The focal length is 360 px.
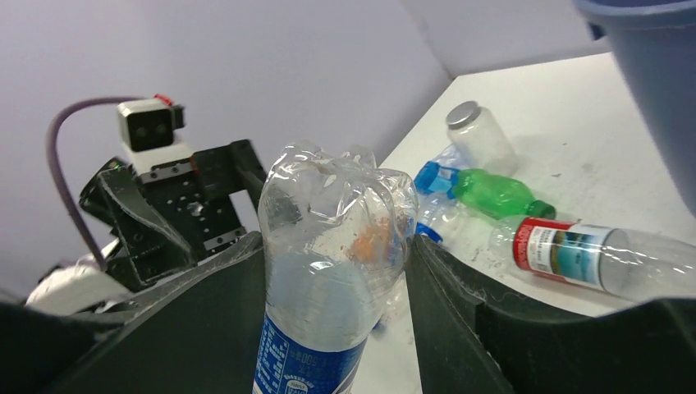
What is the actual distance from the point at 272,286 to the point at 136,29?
0.739 meters

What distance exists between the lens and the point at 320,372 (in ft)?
0.451

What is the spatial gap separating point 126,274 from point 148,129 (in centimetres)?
19.8

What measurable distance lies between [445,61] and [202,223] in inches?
32.32

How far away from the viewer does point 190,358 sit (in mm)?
69

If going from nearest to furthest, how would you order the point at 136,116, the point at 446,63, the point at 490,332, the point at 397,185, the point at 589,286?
1. the point at 490,332
2. the point at 397,185
3. the point at 136,116
4. the point at 589,286
5. the point at 446,63

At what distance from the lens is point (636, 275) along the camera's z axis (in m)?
0.310

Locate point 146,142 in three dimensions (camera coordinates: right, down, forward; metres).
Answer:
(-0.184, -0.050, 0.328)

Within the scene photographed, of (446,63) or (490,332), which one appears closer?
(490,332)

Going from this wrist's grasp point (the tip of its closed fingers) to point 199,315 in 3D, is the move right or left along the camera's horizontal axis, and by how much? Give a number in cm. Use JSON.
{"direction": "left", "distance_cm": 2.7}

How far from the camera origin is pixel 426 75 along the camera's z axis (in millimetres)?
952

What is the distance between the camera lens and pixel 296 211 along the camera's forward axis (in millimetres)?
124

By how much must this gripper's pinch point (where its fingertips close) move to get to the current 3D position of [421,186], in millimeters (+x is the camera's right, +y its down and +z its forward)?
(140, -36, 494)

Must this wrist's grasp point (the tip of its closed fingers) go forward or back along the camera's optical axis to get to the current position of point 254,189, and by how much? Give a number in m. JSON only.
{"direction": "forward", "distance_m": 0.192}

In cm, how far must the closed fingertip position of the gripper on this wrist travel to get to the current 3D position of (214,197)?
22.5

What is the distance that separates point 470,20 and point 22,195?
0.956 meters

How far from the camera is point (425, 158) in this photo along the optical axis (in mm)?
767

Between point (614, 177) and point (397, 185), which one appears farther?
point (614, 177)

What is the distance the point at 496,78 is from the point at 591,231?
555mm

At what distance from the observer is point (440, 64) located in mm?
963

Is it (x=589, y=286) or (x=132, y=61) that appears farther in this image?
(x=132, y=61)

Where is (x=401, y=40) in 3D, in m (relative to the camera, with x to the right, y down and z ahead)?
(0.143, -0.396, 0.901)

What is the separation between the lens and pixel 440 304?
0.094 m

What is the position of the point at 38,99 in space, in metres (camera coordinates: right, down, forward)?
(-0.544, -0.171, 0.623)

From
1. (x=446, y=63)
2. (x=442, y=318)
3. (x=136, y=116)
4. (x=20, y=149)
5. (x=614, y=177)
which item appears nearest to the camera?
(x=442, y=318)

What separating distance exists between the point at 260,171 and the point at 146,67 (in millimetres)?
502

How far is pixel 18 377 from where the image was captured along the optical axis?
0.120 feet
